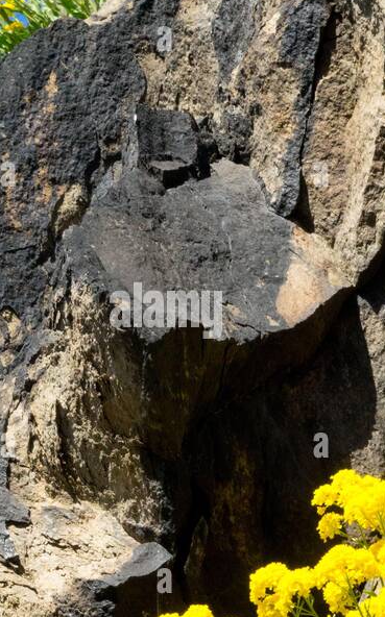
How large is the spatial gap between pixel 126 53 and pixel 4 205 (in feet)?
3.81

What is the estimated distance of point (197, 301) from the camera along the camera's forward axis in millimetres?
7729

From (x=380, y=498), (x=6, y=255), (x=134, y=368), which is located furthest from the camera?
(x=6, y=255)

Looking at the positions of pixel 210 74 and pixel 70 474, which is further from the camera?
pixel 210 74

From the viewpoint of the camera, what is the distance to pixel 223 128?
898 cm

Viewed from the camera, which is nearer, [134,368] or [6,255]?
[134,368]

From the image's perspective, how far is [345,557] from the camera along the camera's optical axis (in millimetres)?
6327

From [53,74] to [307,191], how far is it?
1.79 m

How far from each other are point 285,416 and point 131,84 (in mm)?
2302

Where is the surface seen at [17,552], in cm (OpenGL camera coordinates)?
(-82, -114, -751)

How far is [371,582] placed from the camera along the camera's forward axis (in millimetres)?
7650

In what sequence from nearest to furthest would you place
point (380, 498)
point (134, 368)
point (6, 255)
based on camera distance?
point (380, 498)
point (134, 368)
point (6, 255)

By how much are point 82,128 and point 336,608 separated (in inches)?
146

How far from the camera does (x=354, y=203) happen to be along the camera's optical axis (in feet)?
27.1

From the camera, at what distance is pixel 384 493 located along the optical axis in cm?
633

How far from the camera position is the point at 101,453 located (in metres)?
7.78

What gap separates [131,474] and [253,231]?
56.1 inches

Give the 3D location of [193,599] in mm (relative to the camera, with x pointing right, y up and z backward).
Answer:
(5, -1413, -7812)

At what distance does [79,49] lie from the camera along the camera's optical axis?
9378mm

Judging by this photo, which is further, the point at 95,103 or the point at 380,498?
the point at 95,103

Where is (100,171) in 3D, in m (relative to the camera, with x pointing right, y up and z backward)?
(-0.51, 0.76, -9.05)

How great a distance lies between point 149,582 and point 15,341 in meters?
1.96

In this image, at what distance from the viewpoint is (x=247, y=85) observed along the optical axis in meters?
8.85
